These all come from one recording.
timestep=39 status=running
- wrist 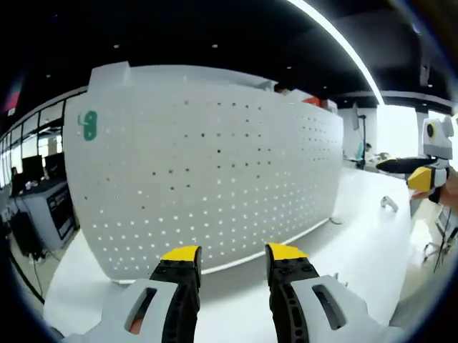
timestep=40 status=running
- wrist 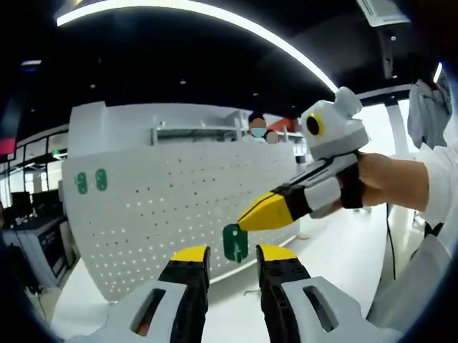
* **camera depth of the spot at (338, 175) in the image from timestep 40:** 0.111 metres
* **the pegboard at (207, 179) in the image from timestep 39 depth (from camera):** 0.242 metres
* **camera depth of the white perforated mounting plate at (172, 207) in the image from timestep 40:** 0.306 metres
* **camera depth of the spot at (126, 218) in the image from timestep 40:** 0.250 metres
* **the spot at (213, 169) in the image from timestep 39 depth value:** 0.242 metres
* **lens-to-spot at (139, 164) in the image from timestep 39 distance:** 0.191 metres
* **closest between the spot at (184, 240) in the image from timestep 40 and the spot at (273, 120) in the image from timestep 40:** the spot at (184, 240) in the image from timestep 40
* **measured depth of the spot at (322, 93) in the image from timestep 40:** 3.201 metres
